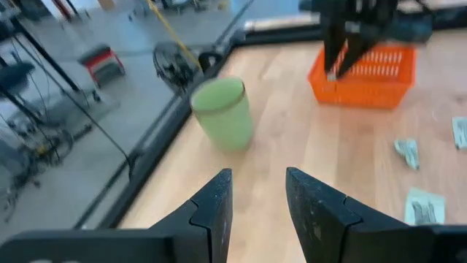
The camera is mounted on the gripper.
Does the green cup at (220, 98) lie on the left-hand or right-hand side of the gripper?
Left.
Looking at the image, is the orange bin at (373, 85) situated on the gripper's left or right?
Right.
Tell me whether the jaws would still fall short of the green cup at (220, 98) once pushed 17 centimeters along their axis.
Yep.
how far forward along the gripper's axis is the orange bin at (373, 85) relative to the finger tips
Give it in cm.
Roughly 25.6 centimeters.
